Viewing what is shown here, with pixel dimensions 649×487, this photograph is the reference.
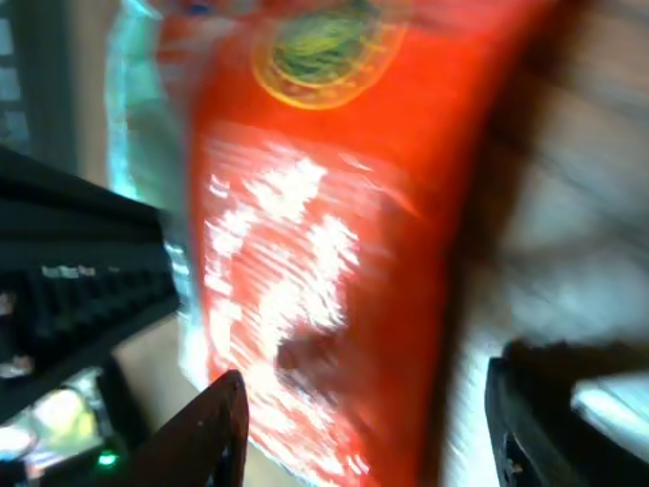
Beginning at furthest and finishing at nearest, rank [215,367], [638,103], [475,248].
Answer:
1. [215,367]
2. [475,248]
3. [638,103]

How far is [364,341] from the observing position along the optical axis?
0.303 ft

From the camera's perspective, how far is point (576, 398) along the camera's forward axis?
80 mm

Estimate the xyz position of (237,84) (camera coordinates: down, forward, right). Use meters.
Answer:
(-0.038, 0.106, -0.021)

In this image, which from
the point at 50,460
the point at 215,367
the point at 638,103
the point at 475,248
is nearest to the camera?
the point at 638,103

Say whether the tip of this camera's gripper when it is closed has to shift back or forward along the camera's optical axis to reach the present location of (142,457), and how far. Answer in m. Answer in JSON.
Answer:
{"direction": "back", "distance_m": 0.032}

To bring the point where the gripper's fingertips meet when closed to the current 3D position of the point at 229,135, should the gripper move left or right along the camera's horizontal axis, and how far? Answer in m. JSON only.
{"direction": "left", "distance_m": 0.029}

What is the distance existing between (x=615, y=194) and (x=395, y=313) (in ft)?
0.147

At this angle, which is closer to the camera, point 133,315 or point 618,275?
point 618,275

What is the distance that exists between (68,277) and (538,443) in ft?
0.419

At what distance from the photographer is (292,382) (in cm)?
10.8

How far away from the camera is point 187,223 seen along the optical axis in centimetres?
12.7

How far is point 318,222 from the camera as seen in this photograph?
0.091 m

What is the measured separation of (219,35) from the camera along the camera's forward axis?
11.8 centimetres

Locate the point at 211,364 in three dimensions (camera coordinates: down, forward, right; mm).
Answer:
(35, 130, -32)

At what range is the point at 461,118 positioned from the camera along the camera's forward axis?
7.6 centimetres

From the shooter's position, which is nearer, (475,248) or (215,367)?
(475,248)

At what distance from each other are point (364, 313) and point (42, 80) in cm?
41.2

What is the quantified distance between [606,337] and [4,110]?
45.3 centimetres

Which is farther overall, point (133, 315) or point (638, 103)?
point (133, 315)

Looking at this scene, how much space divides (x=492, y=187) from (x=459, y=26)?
1.21 inches

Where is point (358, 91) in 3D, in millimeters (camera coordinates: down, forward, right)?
(-29, 82, 7)

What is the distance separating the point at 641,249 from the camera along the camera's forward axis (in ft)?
0.217

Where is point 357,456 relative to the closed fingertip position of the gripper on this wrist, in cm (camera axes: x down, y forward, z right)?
(1.5, 0.7, 0.1)

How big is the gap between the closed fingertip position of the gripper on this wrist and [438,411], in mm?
28

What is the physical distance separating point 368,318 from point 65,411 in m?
0.511

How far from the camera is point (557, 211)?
0.076m
